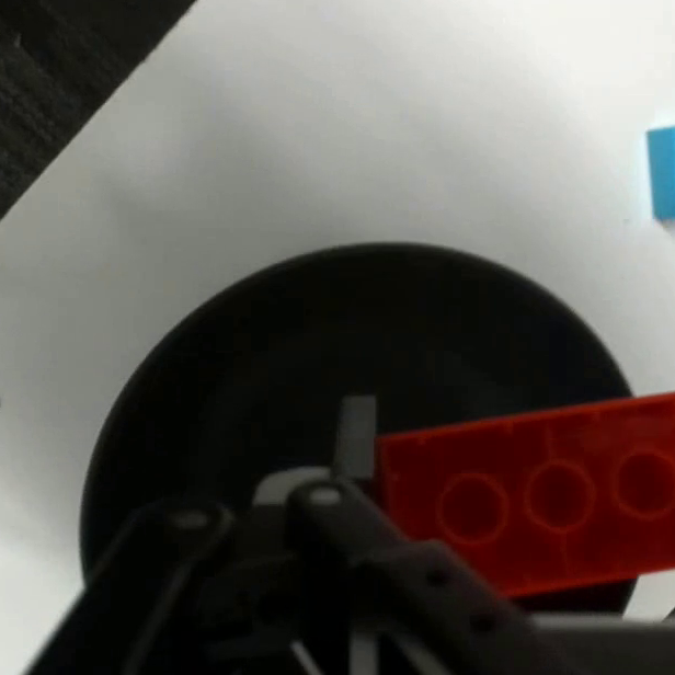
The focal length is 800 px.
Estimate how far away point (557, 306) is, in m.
0.238
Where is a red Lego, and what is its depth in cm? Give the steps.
Position in the image: (561, 499)
Edges: (545, 411), (573, 588)
Span in the image = √((573 - 545)² + (588 - 411)²) = 179 px
True span ≈ 3.4 cm
Depth = focal length × true span / span in the image = 800 × 3.4 / 179 = 15.2 cm
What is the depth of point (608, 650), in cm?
9.0
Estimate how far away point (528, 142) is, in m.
0.285
